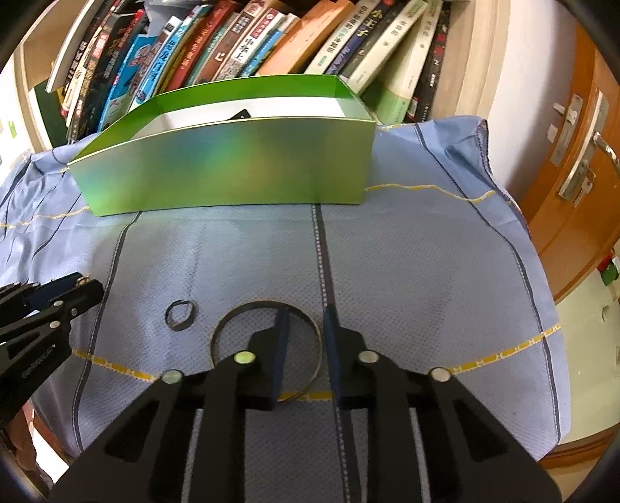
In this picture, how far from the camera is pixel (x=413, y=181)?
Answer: Estimated at 8.6 inches.
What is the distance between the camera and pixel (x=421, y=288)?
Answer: That's 5.5 inches.
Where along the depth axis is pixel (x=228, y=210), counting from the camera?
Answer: Looks like 7.3 inches.
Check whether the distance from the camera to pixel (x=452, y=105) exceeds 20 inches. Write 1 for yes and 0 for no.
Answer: 0
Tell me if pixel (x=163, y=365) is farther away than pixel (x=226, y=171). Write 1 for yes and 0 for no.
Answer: 0
